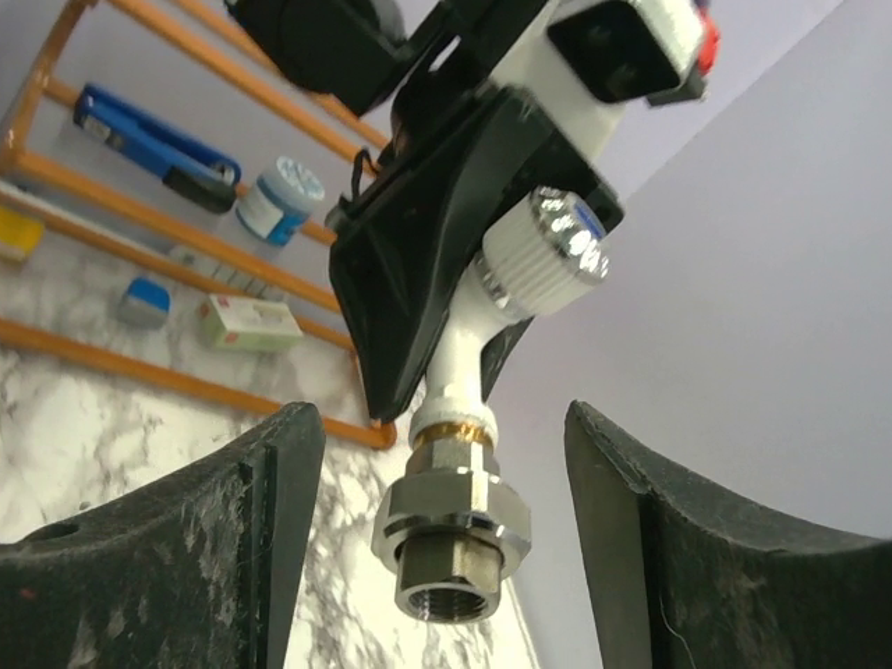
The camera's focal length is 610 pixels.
Operator: To reach the blue stapler from the image centre, should the gripper move away from or towards the image's right edge?
A: away from B: towards
Robot: A
Operator: Suppose the blue stapler moved straight down the image without any sideways drift. Would it end up in the left half of the frame?
A: no B: yes
Robot: B
Operator: Which way does the round white-blue container at (x=279, y=188) travel if it's shoved outward, away from the photo's middle, right or left?
A: right B: left
Robot: B
